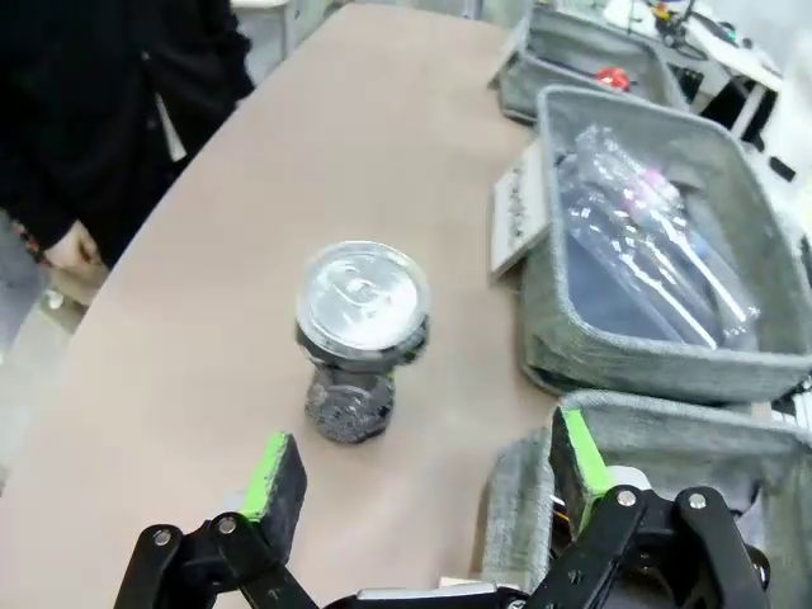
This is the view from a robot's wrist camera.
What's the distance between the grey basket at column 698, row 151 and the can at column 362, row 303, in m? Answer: 0.435 m
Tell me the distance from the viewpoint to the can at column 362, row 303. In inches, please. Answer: 7.3 in
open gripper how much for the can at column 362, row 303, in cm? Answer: 5.2 cm
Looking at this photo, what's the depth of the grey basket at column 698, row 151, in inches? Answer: 16.0 in
